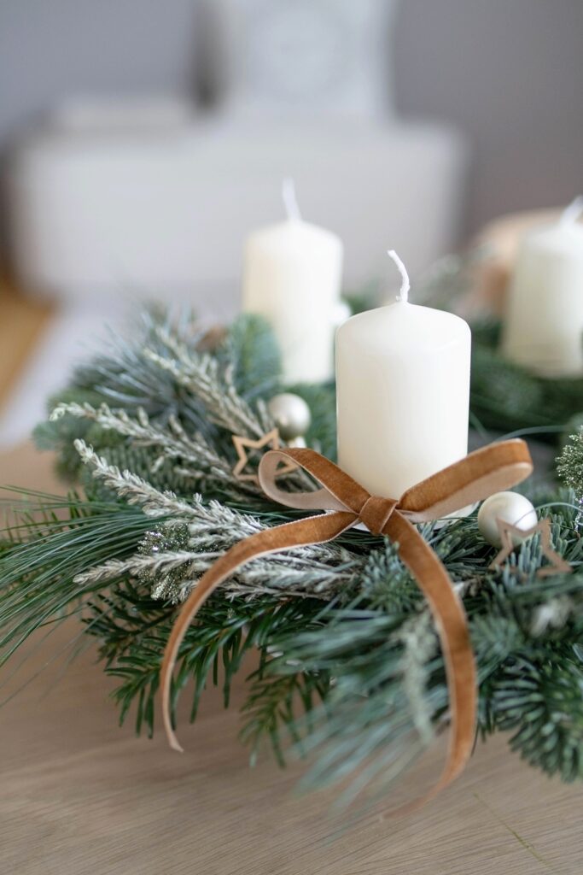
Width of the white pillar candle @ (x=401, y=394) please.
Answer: 6.3 cm
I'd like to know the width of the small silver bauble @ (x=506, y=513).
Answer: 2.6 cm
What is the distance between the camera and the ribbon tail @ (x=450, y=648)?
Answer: 50.9 cm
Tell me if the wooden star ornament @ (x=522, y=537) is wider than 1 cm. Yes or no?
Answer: yes
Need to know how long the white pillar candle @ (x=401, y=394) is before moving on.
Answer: 11.6 cm
